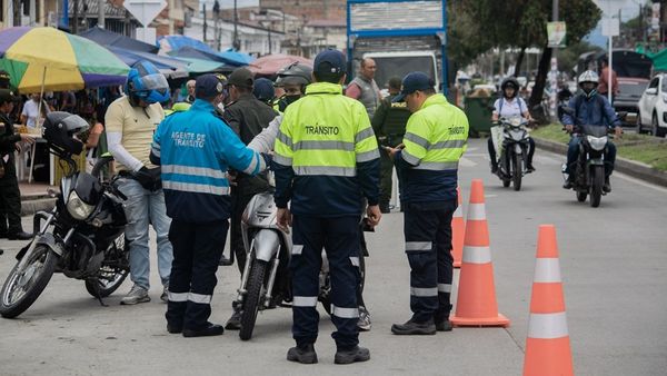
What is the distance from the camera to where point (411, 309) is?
30.8 ft

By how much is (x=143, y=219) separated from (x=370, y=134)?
3027mm

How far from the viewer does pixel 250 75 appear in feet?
35.2

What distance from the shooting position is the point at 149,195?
429 inches

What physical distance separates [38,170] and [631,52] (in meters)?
35.3

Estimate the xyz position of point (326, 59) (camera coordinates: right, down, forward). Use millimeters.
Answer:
(-44, -783, 8430)

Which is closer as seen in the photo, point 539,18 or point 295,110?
point 295,110

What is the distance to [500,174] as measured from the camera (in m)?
22.1

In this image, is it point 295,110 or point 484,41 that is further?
point 484,41

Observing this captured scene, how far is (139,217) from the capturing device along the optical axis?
1078cm

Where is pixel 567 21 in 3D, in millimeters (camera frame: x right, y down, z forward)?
(8748, -6213, 51656)

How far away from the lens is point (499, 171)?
72.5 ft

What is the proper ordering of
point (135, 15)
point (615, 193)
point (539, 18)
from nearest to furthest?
1. point (615, 193)
2. point (135, 15)
3. point (539, 18)

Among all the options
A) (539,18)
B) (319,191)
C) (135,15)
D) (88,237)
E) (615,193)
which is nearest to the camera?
(319,191)

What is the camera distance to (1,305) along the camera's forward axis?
10.1 metres

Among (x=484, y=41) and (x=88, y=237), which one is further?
(x=484, y=41)

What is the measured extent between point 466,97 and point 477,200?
111ft

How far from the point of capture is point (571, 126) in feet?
61.8

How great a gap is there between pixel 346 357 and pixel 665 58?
2808cm

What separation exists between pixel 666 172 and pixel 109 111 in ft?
45.2

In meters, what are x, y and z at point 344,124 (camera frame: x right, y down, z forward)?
(0.06, -0.39, 8.33)

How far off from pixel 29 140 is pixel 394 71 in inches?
601

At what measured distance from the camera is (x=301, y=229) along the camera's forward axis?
8430 mm
